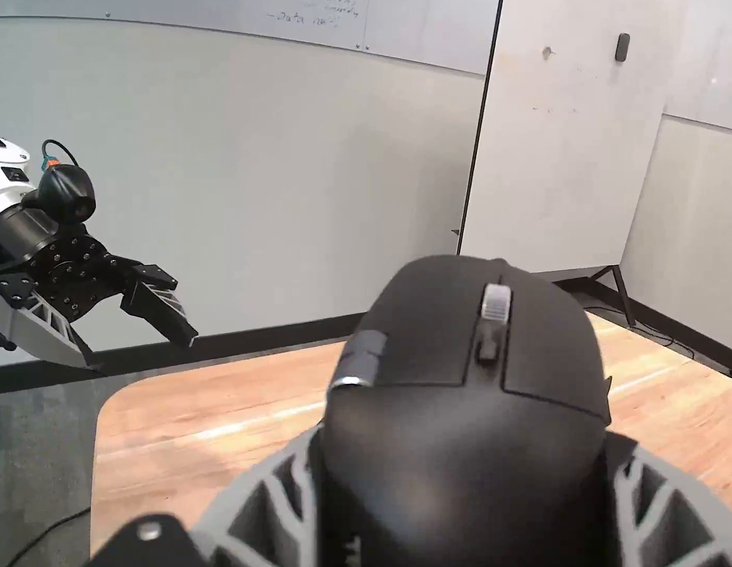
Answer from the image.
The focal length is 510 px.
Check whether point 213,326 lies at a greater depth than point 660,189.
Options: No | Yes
No
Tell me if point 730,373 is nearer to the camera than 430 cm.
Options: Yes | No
Yes
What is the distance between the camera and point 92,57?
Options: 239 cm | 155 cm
155 cm
